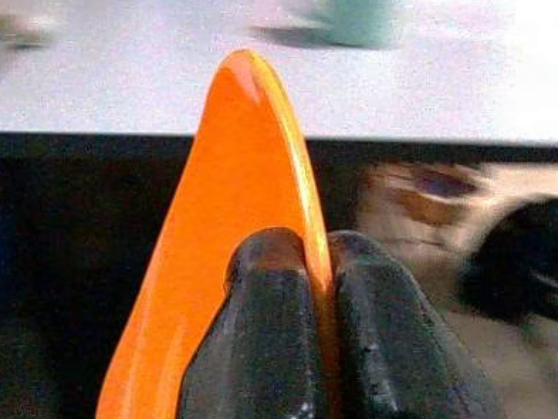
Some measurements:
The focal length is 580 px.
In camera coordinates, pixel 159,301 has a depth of 8.2 in.
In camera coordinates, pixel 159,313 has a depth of 8.2 in.
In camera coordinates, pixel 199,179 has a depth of 7.2 in.
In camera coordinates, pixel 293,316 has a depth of 2.7 in.
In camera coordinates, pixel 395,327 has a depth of 2.7 in.
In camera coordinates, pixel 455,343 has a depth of 2.7 in.
